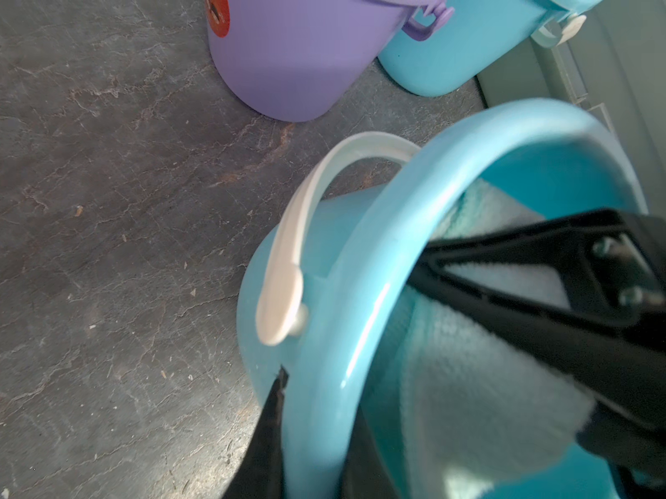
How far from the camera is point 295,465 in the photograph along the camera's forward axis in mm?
61

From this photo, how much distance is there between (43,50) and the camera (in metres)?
0.22

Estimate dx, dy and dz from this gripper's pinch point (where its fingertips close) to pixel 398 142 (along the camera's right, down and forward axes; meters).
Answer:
(0.033, -0.088, 0.016)

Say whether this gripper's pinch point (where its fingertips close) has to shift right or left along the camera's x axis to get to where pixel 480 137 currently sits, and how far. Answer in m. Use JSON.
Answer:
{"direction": "right", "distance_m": 0.046}

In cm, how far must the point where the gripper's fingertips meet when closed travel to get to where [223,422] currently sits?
19.3

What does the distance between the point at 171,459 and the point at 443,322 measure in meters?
0.25

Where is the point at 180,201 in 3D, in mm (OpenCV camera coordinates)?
(-144, -43, 251)

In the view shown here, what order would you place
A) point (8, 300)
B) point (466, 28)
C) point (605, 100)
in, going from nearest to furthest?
point (8, 300) < point (466, 28) < point (605, 100)

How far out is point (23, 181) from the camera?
0.660 ft

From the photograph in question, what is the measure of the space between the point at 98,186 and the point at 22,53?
4.88 inches

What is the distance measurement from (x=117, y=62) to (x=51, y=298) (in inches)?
8.19

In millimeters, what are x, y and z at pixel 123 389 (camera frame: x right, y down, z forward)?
(-168, 104, 212)

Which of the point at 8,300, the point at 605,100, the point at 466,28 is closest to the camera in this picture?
the point at 8,300

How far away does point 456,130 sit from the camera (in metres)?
0.08

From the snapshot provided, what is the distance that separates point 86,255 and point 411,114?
41.2cm

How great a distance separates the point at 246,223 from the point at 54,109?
0.18 meters

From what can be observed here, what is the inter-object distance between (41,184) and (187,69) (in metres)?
0.17

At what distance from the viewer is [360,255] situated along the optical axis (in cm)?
6.5

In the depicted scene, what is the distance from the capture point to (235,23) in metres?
0.21

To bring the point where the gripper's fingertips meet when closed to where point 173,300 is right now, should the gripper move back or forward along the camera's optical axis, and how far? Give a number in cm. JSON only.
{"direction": "forward", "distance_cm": 14.1}

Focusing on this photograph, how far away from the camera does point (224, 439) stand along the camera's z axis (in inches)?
9.39

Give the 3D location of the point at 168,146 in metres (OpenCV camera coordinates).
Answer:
(-0.159, -0.093, 0.254)

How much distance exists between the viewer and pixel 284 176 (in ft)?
0.99

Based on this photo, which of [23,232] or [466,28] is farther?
[466,28]

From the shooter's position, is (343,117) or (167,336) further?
(343,117)

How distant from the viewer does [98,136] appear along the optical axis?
22.9 centimetres

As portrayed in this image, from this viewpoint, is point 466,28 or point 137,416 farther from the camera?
point 466,28
